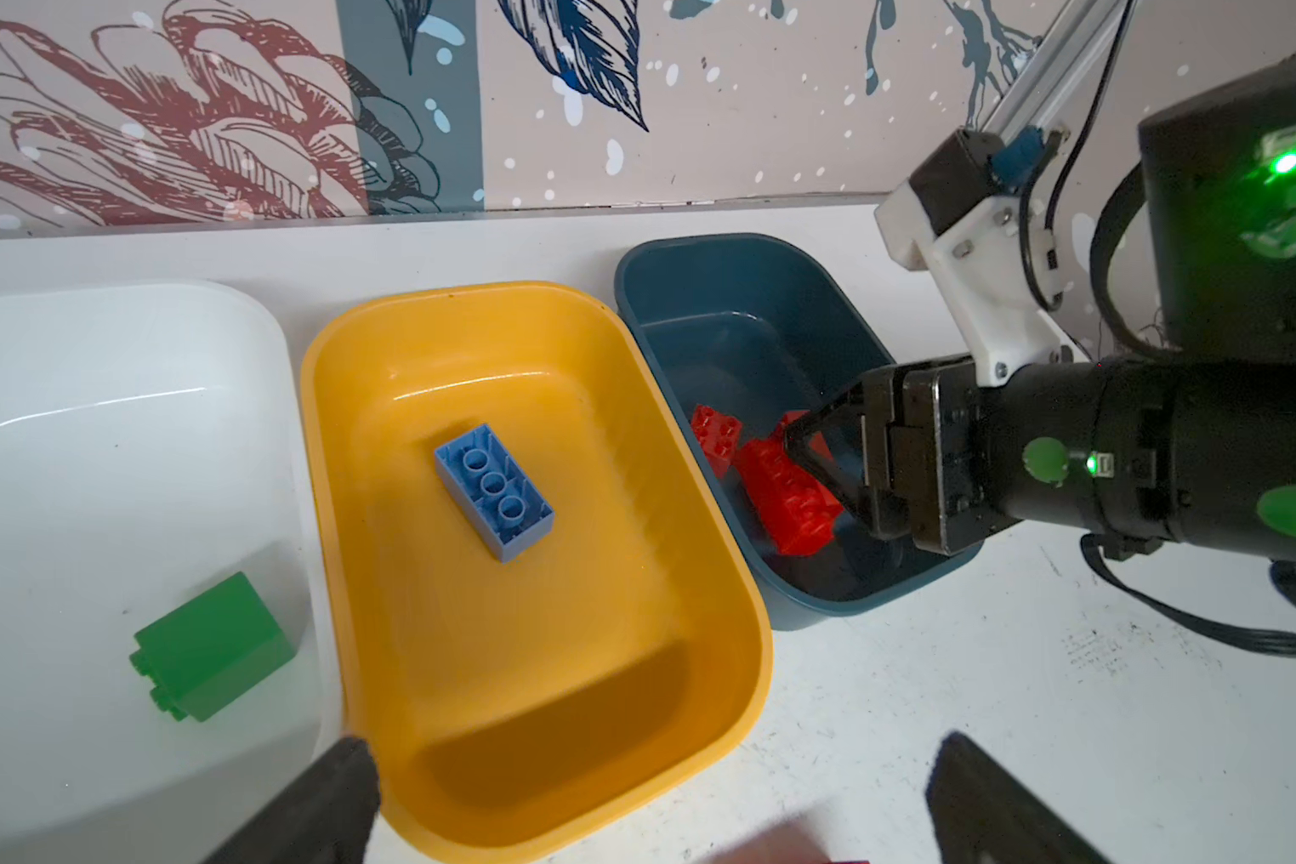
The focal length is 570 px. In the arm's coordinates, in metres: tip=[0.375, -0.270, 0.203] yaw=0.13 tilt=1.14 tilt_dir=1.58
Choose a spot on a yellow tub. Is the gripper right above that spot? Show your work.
Yellow tub: pixel (559, 680)
Spot straight below the gripper: (547, 837)
Error right in the picture ≈ 0.007 m
Error up in the picture ≈ 0.064 m
Picture right, in the arm's axes = (cos(yaw), sin(yaw)) = (cos(0.13), sin(0.13)) = (0.992, 0.130)
Picture up, in the arm's axes = (-sin(yaw), cos(yaw)) = (-0.130, 0.992)
Move = error right * picture right + error up * picture up = 0.007 * (0.992, 0.130) + 0.064 * (-0.130, 0.992) = (-0.001, 0.064) m
New position = tip + move = (0.375, -0.270) + (-0.001, 0.064) = (0.374, -0.206) m
Length of the move = sqrt((-0.001)^2 + 0.064^2) = 0.064 m
Lined up (within 0.02 m)? 0.064 >= 0.02, so no
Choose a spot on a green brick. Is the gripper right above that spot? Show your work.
Green brick: pixel (213, 648)
Spot straight below the gripper: (547, 837)
Error right in the picture ≈ -0.130 m
Error up in the picture ≈ 0.056 m
Picture right, in the arm's axes = (cos(yaw), sin(yaw)) = (cos(0.13), sin(0.13)) = (0.992, 0.130)
Picture up, in the arm's axes = (-sin(yaw), cos(yaw)) = (-0.130, 0.992)
Move = error right * picture right + error up * picture up = -0.130 * (0.992, 0.130) + 0.056 * (-0.130, 0.992) = (-0.136, 0.039) m
New position = tip + move = (0.375, -0.270) + (-0.136, 0.039) = (0.239, -0.231) m
Length of the move = sqrt((-0.136)^2 + 0.039^2) = 0.141 m
Lined up (within 0.02 m)? 0.141 >= 0.02, so no
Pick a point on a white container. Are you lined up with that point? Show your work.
White container: pixel (71, 450)
Spot straight below the gripper: (547, 837)
Error right in the picture ≈ -0.234 m
Error up in the picture ≈ 0.145 m
Picture right, in the arm's axes = (cos(yaw), sin(yaw)) = (cos(0.13), sin(0.13)) = (0.992, 0.130)
Picture up, in the arm's axes = (-sin(yaw), cos(yaw)) = (-0.130, 0.992)
Move = error right * picture right + error up * picture up = -0.234 * (0.992, 0.130) + 0.145 * (-0.130, 0.992) = (-0.251, 0.113) m
New position = tip + move = (0.375, -0.270) + (-0.251, 0.113) = (0.124, -0.157) m
Length of the move = sqrt((-0.251)^2 + 0.113^2) = 0.275 m
Lined up (within 0.02 m)? 0.275 >= 0.02, so no
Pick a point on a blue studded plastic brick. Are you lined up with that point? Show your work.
Blue studded plastic brick: pixel (508, 514)
Spot straight below the gripper: (547, 837)
Error right in the picture ≈ -0.028 m
Error up in the picture ≈ 0.135 m
Picture right, in the arm's axes = (cos(yaw), sin(yaw)) = (cos(0.13), sin(0.13)) = (0.992, 0.130)
Picture up, in the arm's axes = (-sin(yaw), cos(yaw)) = (-0.130, 0.992)
Move = error right * picture right + error up * picture up = -0.028 * (0.992, 0.130) + 0.135 * (-0.130, 0.992) = (-0.045, 0.130) m
New position = tip + move = (0.375, -0.270) + (-0.045, 0.130) = (0.330, -0.140) m
Length of the move = sqrt((-0.045)^2 + 0.130^2) = 0.138 m
Lined up (within 0.02 m)? 0.138 >= 0.02, so no
